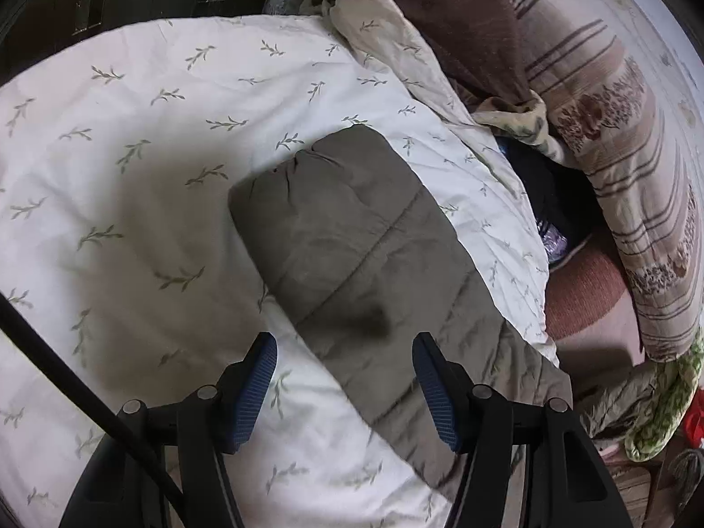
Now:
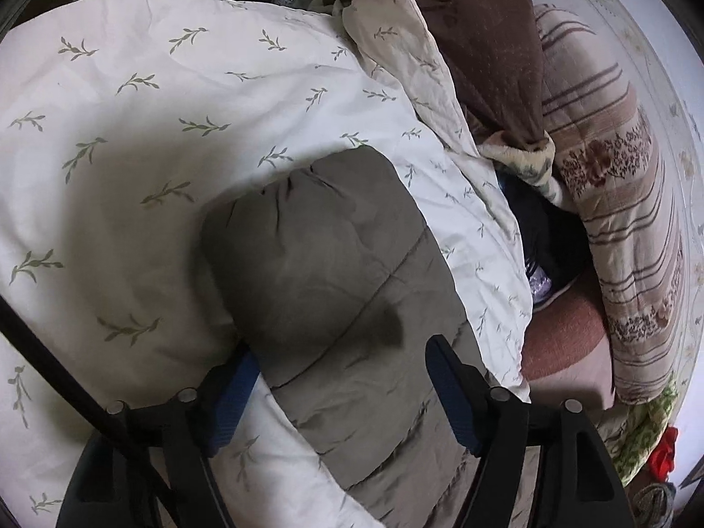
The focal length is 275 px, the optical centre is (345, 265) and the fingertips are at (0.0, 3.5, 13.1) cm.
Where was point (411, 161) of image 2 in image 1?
[408, 134]
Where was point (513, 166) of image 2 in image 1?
[508, 129]
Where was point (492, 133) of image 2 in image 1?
[483, 100]
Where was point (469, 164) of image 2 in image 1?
[467, 132]
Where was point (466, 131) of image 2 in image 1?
[458, 102]
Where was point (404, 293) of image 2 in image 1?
[405, 242]
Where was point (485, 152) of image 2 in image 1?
[478, 119]
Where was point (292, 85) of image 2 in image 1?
[294, 82]
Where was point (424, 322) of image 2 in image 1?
[427, 268]
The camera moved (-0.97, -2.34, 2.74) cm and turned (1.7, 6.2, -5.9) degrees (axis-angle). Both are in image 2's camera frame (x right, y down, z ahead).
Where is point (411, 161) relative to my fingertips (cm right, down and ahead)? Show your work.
Match in image 1: (408, 134)
Lens distortion: too large to triangulate
Depth by eye ≈ 21.0 cm
Right of the camera ≈ 5.3 cm
Down from the camera ≈ -8.6 cm
From the fingertips = (right, down, depth) − fingertips = (5.3, -8.6, 21.0) − (0.0, 3.5, 13.1) = (5.3, -12.1, 7.9) cm
Between the fingers? no
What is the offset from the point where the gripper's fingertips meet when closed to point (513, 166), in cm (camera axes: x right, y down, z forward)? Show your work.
Match in image 1: (508, 129)
Lens distortion: too large to triangulate
Depth by eye ≈ 25.4 cm
Right of the camera ≈ 19.0 cm
Down from the camera ≈ -11.1 cm
From the fingertips = (right, down, depth) − fingertips = (19.0, -11.1, 25.4) − (0.0, 3.5, 13.1) = (19.0, -14.6, 12.3) cm
Between the fingers? no
